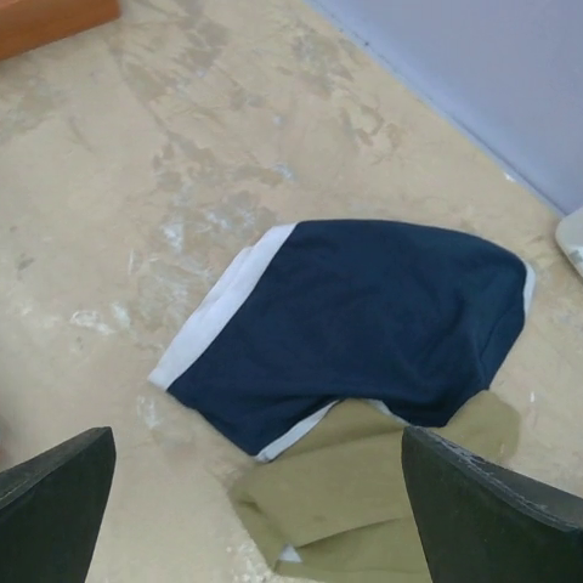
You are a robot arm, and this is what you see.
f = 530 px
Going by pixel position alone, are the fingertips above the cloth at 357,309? no
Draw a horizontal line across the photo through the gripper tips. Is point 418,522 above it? no
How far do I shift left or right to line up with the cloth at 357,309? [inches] 2.8 in to the right
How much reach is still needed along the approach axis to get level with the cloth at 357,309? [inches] 7.8 in
